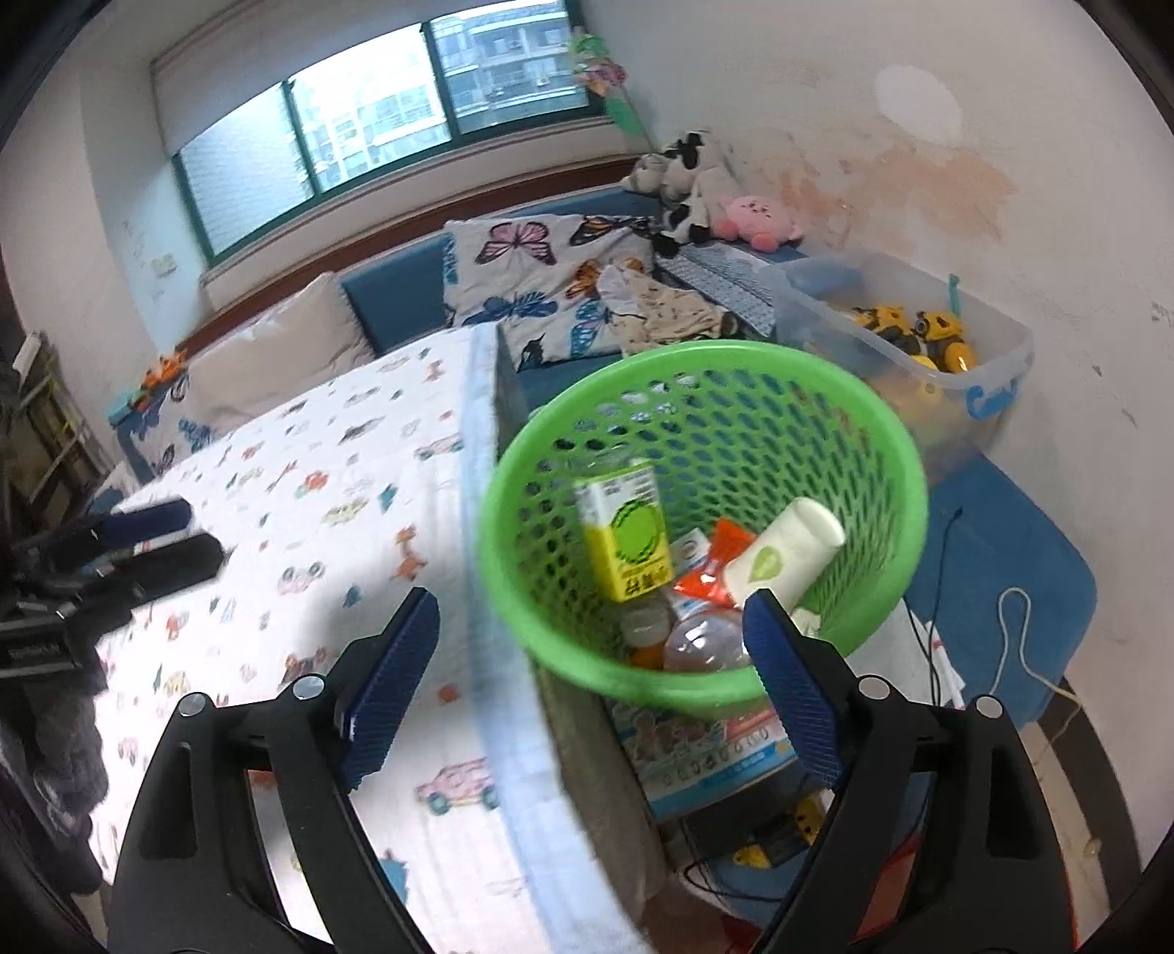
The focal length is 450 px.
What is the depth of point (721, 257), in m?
0.989
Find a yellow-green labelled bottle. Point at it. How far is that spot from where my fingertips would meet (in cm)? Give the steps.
Where the fingertips would meet: pixel (594, 598), depth: about 12.9 cm
Yellow-green labelled bottle: pixel (628, 539), depth: about 33.2 cm
Forward = object depth - fingertip depth = 33.2 - 12.9 = 20.3 cm
Right of the fingertips: about 2.7 cm
Down from the fingertips: about 1.2 cm
Total distance = sqrt(forward^2 + right^2 + down^2) = sqrt(20.3^2 + 2.7^2 + 1.2^2) = 20.5 cm
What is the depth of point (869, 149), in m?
0.574
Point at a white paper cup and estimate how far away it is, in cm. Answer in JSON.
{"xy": [784, 553], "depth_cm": 30.1}
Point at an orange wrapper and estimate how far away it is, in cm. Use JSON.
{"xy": [708, 568], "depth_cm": 35.7}
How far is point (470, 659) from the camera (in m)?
0.228
